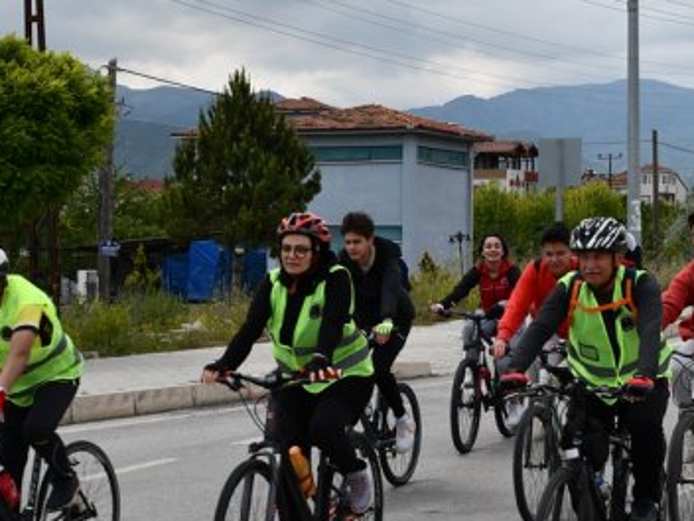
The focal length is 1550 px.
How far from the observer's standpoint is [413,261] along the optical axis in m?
64.3

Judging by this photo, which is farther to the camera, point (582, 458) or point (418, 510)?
point (418, 510)

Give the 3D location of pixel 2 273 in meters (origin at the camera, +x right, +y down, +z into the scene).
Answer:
(-1.51, 0.06, 6.77)

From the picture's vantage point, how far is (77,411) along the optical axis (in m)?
15.2

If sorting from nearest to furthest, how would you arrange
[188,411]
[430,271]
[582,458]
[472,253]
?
[582,458]
[188,411]
[430,271]
[472,253]

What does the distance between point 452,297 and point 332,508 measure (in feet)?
18.9

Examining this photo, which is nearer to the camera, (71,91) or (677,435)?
(677,435)

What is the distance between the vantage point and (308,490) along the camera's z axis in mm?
6682

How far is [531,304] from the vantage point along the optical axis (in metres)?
10.7

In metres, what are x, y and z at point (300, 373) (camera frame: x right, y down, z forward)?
(-0.20, 0.49, 6.72)

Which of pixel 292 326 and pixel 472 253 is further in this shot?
pixel 472 253

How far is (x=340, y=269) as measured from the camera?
23.0 ft

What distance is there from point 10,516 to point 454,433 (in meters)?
5.94

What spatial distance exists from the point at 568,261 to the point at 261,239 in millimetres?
42570

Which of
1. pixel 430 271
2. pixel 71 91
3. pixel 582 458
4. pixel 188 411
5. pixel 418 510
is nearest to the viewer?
pixel 582 458

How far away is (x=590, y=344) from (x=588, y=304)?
183mm

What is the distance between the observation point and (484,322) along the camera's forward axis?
12.2 m

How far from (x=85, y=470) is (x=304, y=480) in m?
1.33

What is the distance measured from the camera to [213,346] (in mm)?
23202

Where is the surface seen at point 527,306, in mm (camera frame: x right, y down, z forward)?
(1235, 318, 10635)

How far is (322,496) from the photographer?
6899mm

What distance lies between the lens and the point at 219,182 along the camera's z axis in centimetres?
5334

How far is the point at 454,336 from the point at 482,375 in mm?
14218
